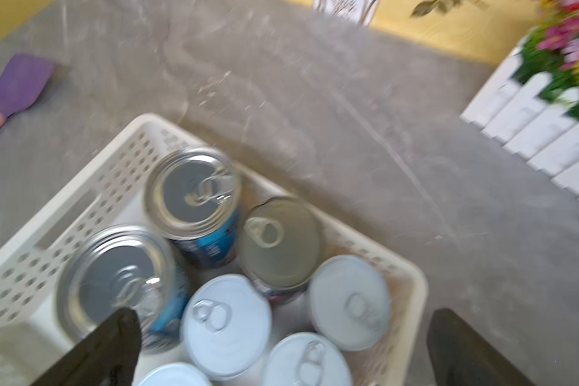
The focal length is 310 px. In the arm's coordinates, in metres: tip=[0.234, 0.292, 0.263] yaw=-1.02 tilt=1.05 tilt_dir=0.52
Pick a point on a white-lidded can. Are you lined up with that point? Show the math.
White-lidded can: pixel (228, 315)
Going straight down, the gripper lands at: (266, 351)
Gap right in the image ≈ -0.033 m
Gap up in the image ≈ 0.024 m
Image right, in the arm's axes = (cos(yaw), sin(yaw)) = (cos(-1.02), sin(-1.02)) = (0.523, -0.852)
Image up, in the arm's axes = (-sin(yaw), cos(yaw)) = (0.852, 0.523)
Move = gap right × image right + gap up × image up = -0.033 × (0.523, -0.852) + 0.024 × (0.852, 0.523) = (0.003, 0.041) m
New position = tip + move = (0.234, 0.292) + (0.003, 0.041) = (0.237, 0.333) m
Length of the move = √(0.003² + 0.041²) = 0.041 m
Lined up (within 0.02 m)? 0.041 ≥ 0.02, so no
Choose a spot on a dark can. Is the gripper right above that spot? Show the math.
Dark can: pixel (194, 180)
Going straight down, the gripper lands at: (266, 351)
Gap right in the image ≈ -0.068 m
Gap up in the image ≈ 0.120 m
Image right, in the arm's axes = (cos(yaw), sin(yaw)) = (cos(-1.02), sin(-1.02)) = (0.523, -0.852)
Image up, in the arm's axes = (-sin(yaw), cos(yaw)) = (0.852, 0.523)
Move = gap right × image right + gap up × image up = -0.068 × (0.523, -0.852) + 0.120 × (0.852, 0.523) = (0.067, 0.121) m
New position = tip + move = (0.234, 0.292) + (0.067, 0.121) = (0.301, 0.413) m
Length of the move = √(0.067² + 0.121²) = 0.138 m
Lined up (within 0.02 m)? 0.138 ≥ 0.02, so no
